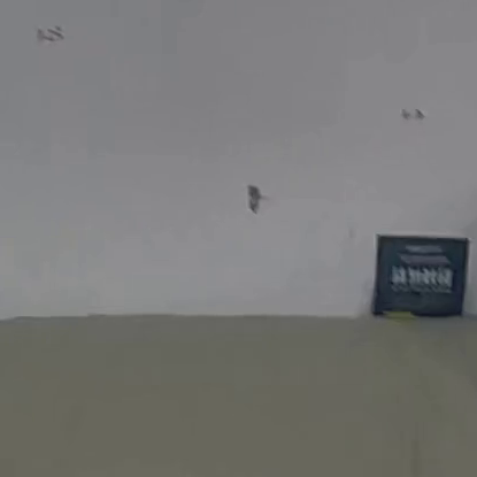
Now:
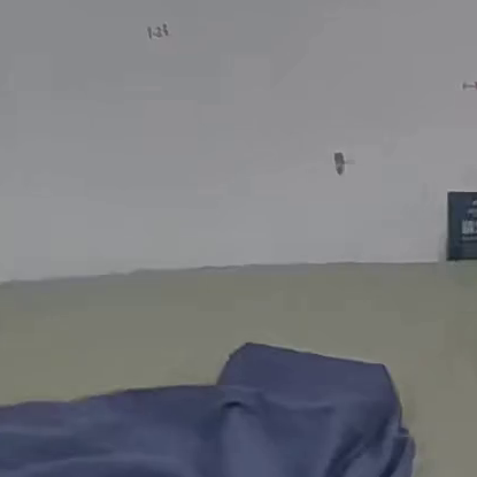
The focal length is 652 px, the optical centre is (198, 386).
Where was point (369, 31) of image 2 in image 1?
[297, 46]
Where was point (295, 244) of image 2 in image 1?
[198, 290]
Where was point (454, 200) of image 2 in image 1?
[384, 244]
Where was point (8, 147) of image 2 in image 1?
out of view
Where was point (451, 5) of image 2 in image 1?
[394, 20]
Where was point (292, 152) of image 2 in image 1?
[198, 183]
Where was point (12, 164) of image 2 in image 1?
out of view
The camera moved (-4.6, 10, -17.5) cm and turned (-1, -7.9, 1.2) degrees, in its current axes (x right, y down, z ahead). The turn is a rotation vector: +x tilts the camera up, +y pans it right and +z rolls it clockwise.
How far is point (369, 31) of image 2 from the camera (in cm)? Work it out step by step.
Same point in image 1: (297, 46)
Lens distortion: too large to triangulate
Estimated depth: about 111.3 cm
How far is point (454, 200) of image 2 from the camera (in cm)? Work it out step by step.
Same point in image 1: (384, 244)
Lens distortion: too large to triangulate
Estimated depth: about 122.9 cm
